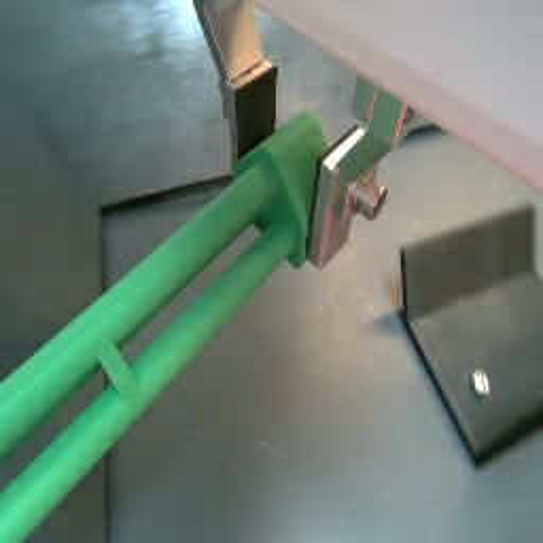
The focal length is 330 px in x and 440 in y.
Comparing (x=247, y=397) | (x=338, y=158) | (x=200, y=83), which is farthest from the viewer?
(x=200, y=83)

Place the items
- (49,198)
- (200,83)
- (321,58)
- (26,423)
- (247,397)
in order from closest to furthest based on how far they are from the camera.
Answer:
(26,423) < (247,397) < (49,198) < (200,83) < (321,58)

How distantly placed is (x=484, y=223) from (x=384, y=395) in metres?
0.123

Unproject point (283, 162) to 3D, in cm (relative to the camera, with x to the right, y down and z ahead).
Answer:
(0.7, -3.3, 13.0)

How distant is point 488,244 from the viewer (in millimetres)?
244

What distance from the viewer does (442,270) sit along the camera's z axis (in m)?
0.235

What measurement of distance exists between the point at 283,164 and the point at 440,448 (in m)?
0.166

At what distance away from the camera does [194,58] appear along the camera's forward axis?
0.280 meters

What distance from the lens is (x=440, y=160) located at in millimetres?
332

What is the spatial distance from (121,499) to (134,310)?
11.9cm

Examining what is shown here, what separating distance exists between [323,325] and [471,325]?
0.346ft

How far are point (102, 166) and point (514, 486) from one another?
12.93 inches

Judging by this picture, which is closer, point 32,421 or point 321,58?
point 32,421

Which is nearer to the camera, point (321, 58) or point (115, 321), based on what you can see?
point (115, 321)

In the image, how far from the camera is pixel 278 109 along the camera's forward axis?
0.987 ft

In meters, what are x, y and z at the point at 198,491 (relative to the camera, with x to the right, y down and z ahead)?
(-0.037, 0.092, 0.185)

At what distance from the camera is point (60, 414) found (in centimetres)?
17.5

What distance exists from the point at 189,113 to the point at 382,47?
0.795 ft

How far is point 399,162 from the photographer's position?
0.328m

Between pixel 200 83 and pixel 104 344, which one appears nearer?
pixel 104 344

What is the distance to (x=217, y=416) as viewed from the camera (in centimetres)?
20.5

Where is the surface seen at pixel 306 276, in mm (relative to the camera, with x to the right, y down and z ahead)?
(32, 2, 258)

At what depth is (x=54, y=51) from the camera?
0.254m
